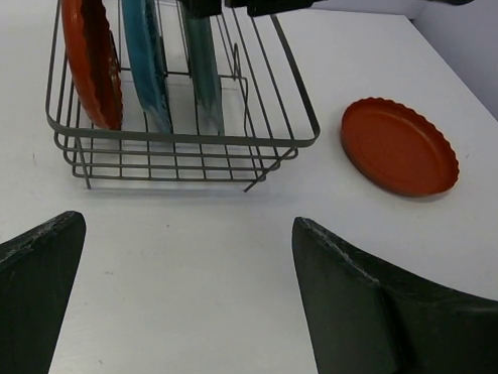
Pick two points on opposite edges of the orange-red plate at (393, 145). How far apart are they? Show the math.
Real size ≈ 17.1 cm
Opposite edges: (345, 112), (452, 187)
Size in pixels = sqrt((452 - 345)^2 + (187 - 112)^2) = 131 px
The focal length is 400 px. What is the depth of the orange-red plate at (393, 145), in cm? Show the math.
Distance = focal length * real size / size in pixels = 400 * 17.1 / 131 = 52.2 cm
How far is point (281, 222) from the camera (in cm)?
44.3
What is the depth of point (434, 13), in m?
0.799
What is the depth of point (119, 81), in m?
0.498
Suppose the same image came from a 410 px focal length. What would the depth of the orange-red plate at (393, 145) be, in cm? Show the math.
Distance = focal length * real size / size in pixels = 410 * 17.1 / 131 = 53.5 cm
